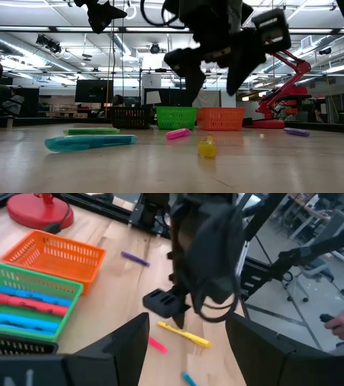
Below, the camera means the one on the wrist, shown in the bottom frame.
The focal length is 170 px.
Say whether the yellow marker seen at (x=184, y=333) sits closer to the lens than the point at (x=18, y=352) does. No.
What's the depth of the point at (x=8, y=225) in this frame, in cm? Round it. 43
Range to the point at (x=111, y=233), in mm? 550
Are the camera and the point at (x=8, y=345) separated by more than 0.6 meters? No.
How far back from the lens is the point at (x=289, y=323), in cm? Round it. 206
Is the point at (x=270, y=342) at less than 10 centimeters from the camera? Yes.
